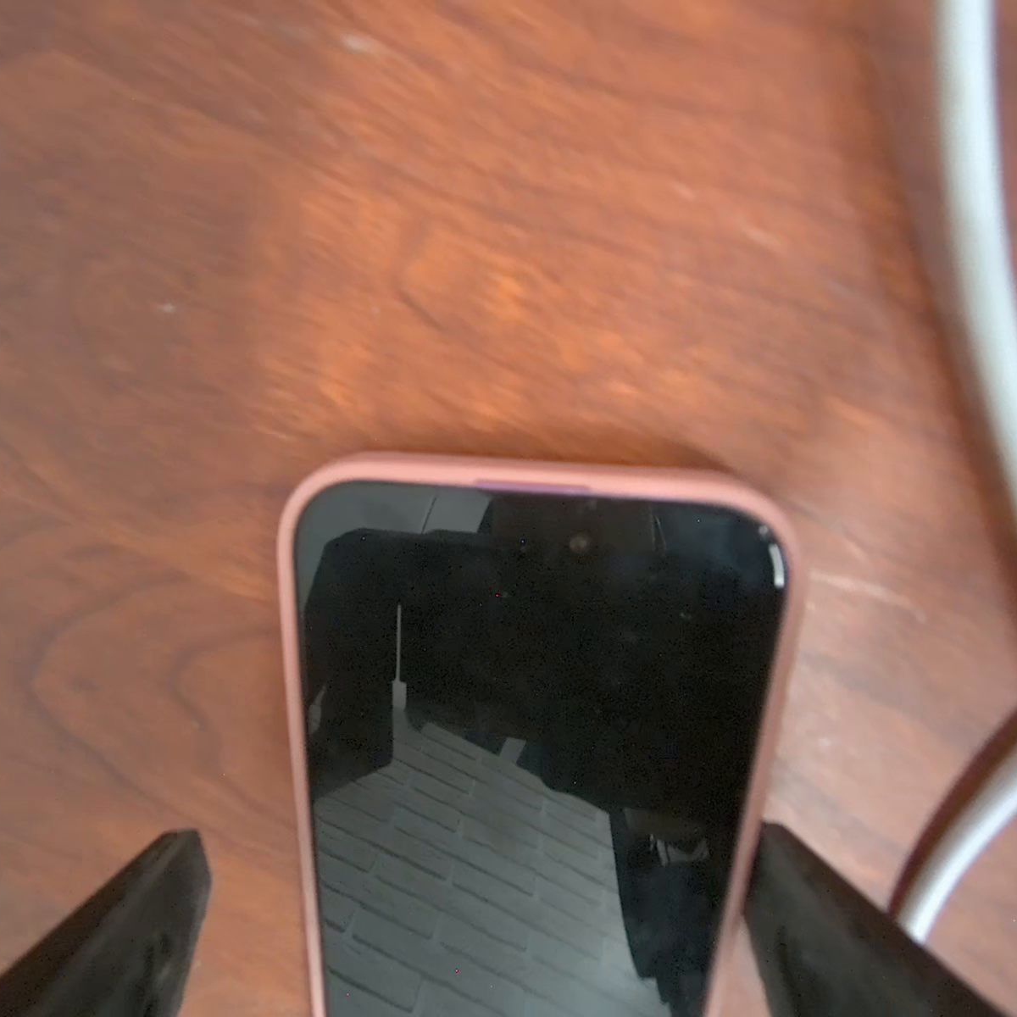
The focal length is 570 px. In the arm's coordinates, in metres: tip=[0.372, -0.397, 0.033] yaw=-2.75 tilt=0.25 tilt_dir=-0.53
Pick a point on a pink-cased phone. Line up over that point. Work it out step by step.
Pink-cased phone: at (537, 659)
Going straight down, the gripper lands at: (482, 825)
Error right in the picture ~ 0.009 m
Error up in the picture ~ 0.030 m
Picture right, in the arm's axes = (cos(yaw), sin(yaw)) = (cos(-2.75), sin(-2.75)) = (-0.924, -0.382)
Picture up, in the arm's axes = (-sin(yaw), cos(yaw)) = (0.382, -0.924)
Move = error right * picture right + error up * picture up = 0.009 * (-0.924, -0.382) + 0.030 * (0.382, -0.924) = (0.003, -0.031) m
Target = tip + move = (0.372, -0.397) + (0.003, -0.031) = (0.375, -0.428) m
Length of the move = sqrt(0.003**2 + (-0.031)**2) = 0.031 m
Lined up to begin with (within 0.02 m)? 0.031 >= 0.02, so no
